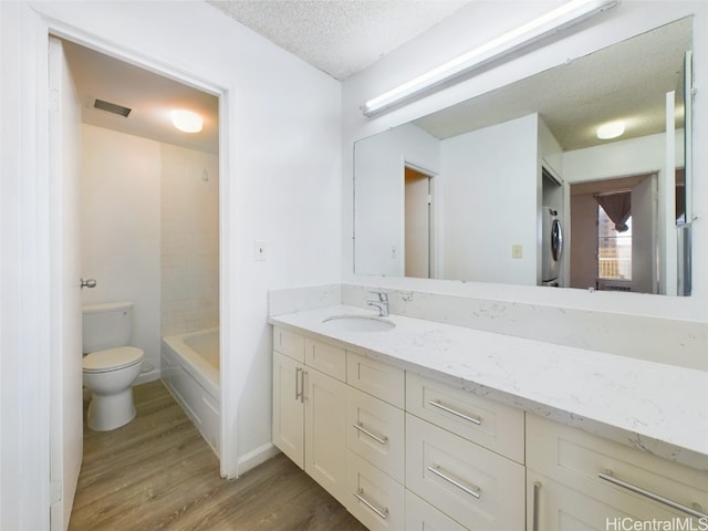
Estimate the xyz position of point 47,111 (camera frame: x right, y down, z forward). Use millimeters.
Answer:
(-1089, -548, 1055)

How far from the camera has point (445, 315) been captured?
4.85 ft

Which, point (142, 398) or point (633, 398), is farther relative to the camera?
point (142, 398)

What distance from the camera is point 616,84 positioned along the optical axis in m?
1.07

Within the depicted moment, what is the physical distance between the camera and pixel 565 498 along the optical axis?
696 mm

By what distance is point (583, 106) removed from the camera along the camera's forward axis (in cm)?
115

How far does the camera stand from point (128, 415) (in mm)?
2006

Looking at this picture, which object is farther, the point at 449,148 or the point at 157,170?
the point at 157,170

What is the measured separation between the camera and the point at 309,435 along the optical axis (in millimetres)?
1394

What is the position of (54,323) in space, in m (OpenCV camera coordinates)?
(-1.10, 0.21, 1.09)

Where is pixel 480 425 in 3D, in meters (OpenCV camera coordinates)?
(0.35, 0.44, 0.83)

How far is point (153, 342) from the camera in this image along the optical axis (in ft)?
8.85

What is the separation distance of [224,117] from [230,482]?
71.9 inches

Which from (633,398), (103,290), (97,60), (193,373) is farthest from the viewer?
(103,290)

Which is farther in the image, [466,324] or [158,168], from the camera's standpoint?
[158,168]

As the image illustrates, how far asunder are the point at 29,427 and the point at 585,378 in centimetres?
176

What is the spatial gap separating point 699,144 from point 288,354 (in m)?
1.75

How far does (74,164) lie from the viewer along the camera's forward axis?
4.67 ft

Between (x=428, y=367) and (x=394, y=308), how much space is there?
0.78 m

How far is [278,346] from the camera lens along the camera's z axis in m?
1.61

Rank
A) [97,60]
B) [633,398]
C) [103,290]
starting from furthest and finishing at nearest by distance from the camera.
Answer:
[103,290], [97,60], [633,398]

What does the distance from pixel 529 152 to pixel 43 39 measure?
6.11ft

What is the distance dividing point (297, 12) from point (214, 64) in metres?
0.47
